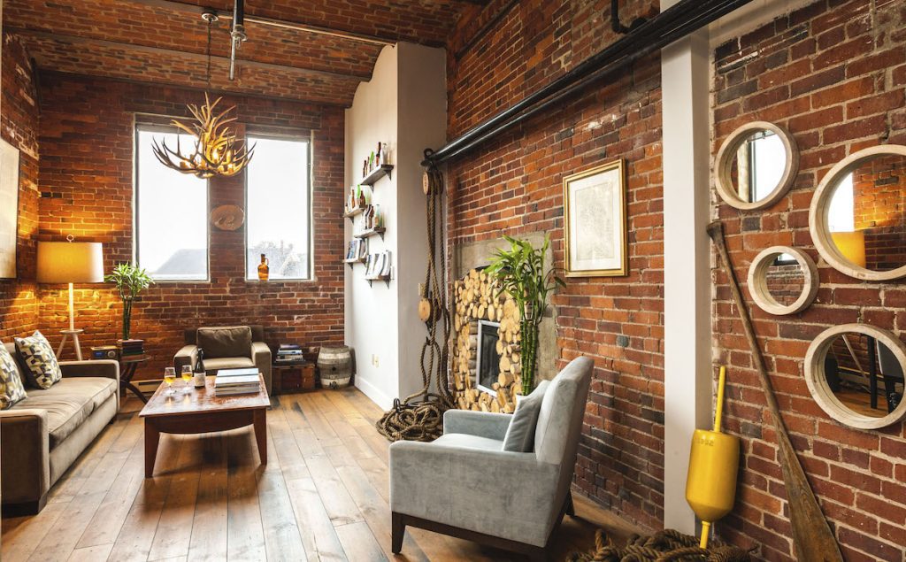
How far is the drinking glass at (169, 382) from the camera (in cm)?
440.6
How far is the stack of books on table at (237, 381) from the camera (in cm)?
418.0
